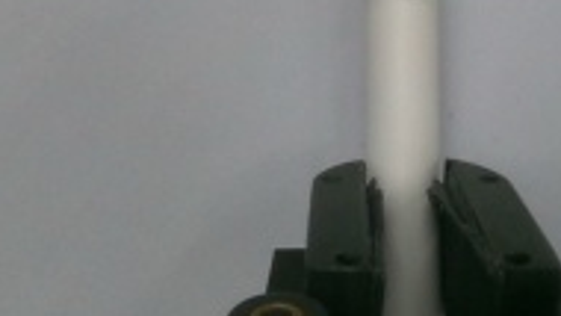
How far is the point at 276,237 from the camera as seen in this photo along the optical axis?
121 millimetres

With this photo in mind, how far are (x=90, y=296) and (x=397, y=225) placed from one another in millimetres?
65

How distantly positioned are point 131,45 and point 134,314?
0.183 feet

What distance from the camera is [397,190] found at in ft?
0.305

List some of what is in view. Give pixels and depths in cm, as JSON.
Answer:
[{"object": "white pen", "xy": [403, 48], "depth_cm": 10.1}]

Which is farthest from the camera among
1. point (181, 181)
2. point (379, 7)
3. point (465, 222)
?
point (181, 181)

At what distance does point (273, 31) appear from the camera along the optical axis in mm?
134

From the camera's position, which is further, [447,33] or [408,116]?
[447,33]

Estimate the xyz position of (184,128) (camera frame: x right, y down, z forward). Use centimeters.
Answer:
(-1.9, -0.6, 13.1)

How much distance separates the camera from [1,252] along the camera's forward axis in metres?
0.131

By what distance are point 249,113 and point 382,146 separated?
0.040 m

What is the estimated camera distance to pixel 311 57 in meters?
0.130

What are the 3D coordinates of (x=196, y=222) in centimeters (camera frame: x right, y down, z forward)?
(-1.6, 1.3, 12.5)

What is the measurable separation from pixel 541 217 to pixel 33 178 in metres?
0.100

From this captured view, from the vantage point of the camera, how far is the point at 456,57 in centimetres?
12.4

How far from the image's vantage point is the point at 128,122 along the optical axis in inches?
5.28

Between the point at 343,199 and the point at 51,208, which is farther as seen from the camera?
the point at 51,208

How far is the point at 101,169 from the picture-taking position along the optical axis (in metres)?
0.132
